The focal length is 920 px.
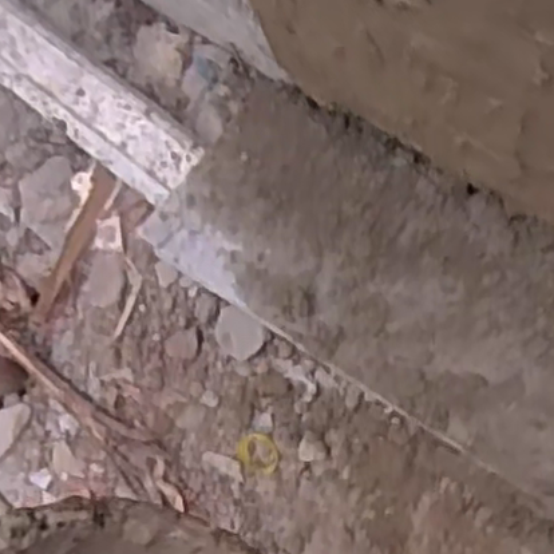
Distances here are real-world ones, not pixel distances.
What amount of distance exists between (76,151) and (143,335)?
0.296 m

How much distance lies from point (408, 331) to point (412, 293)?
54mm

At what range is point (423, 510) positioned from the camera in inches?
48.29

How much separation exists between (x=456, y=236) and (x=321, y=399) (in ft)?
0.995

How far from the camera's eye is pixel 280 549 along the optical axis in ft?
4.184

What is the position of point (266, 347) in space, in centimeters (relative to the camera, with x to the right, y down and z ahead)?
(-1.4, 10.2, 131.5)

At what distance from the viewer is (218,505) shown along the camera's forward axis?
1.326 meters

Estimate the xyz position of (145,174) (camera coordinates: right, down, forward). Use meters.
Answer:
(-0.184, -0.143, 1.327)

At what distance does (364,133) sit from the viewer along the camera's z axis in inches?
49.21

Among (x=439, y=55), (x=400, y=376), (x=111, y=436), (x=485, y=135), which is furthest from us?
(x=111, y=436)

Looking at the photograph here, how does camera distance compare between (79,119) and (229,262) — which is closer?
(229,262)

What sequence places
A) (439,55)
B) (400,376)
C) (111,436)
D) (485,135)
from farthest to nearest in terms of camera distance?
(111,436) > (400,376) > (485,135) > (439,55)

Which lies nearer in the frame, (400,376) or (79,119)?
(400,376)

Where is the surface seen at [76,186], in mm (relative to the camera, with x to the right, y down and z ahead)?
(-297, -133, 1412)

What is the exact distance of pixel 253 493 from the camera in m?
1.313

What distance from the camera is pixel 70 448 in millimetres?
1374

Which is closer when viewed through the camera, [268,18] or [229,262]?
[268,18]

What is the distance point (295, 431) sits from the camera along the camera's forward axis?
129.9 centimetres

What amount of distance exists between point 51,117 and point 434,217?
0.580 m

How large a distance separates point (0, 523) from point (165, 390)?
0.835 meters

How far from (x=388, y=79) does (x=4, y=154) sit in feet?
2.390

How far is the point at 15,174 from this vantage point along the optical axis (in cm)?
143.8

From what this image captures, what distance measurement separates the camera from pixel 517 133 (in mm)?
882
